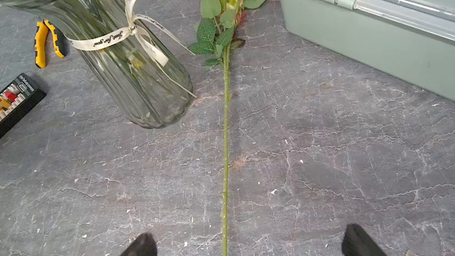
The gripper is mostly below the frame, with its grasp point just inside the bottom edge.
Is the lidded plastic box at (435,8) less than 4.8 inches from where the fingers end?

no

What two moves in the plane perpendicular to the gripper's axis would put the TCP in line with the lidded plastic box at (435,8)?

6.9 inches right, then 2.4 inches up

